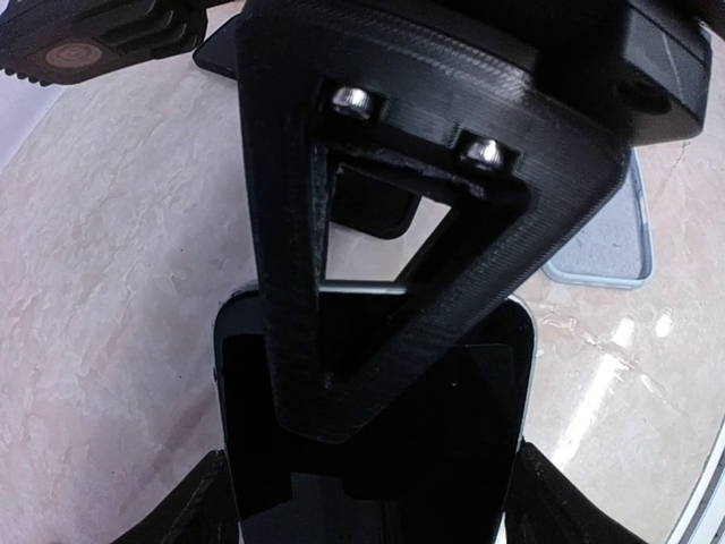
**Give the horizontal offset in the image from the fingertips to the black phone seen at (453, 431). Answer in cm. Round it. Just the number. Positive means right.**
2

